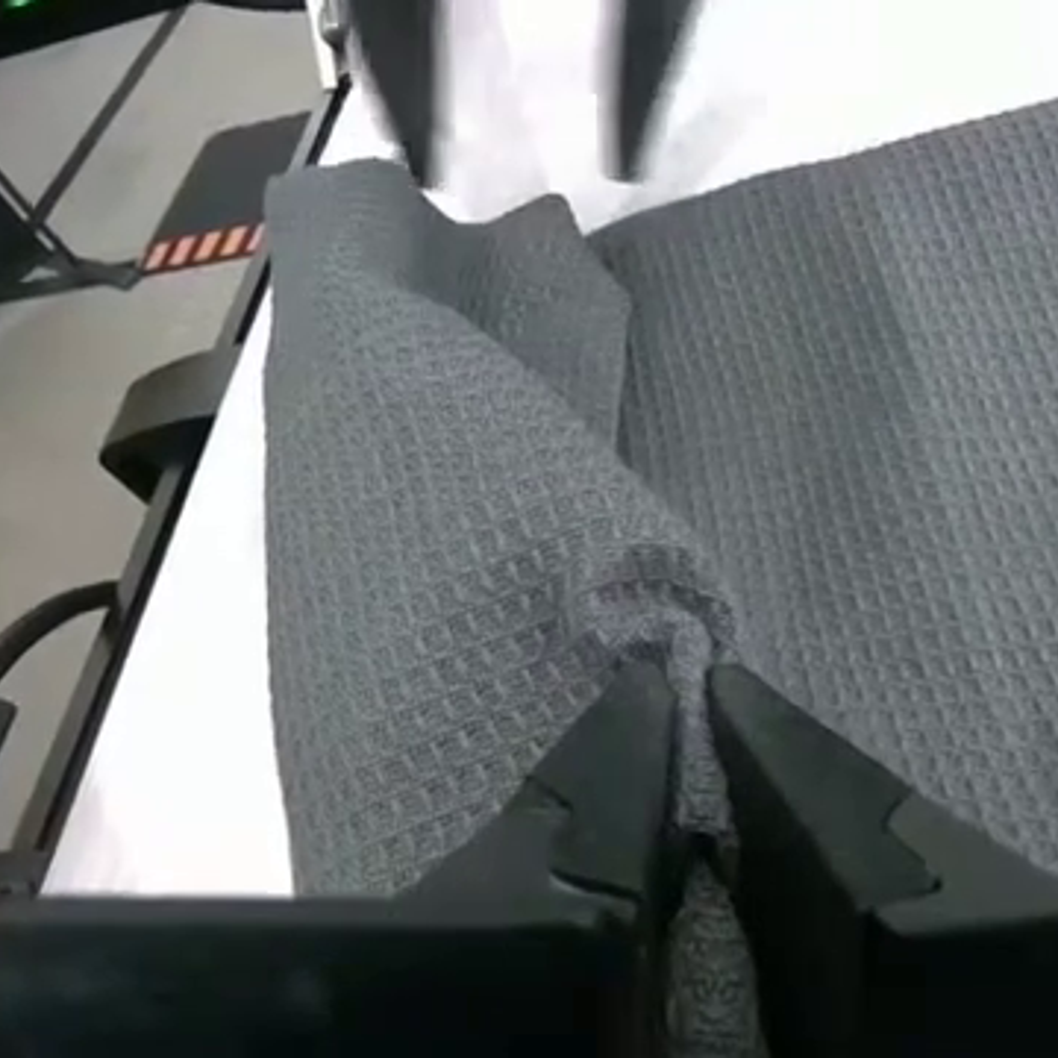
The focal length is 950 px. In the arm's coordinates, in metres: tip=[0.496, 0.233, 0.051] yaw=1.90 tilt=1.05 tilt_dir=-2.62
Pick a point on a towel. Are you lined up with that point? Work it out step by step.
Towel: at (671, 612)
Spot straight below the gripper: (764, 831)
Offset right in the image ≈ -0.001 m
Offset up in the image ≈ 0.010 m
Image right, in the arm's axes = (cos(yaw), sin(yaw)) = (cos(1.90), sin(1.90)) = (-0.323, 0.946)
Image up, in the arm's axes = (-sin(yaw), cos(yaw)) = (-0.946, -0.323)
Move = offset right × image right + offset up × image up = -0.001 × (-0.323, 0.946) + 0.010 × (-0.946, -0.323) = (-0.009, -0.004) m
Target = tip + move = (0.496, 0.233) + (-0.009, -0.004) = (0.487, 0.229) m
Distance to move = √((-0.009)² + (-0.004)²) = 0.010 m
Lined up (within 0.02 m)? 0.010 < 0.02, so yes
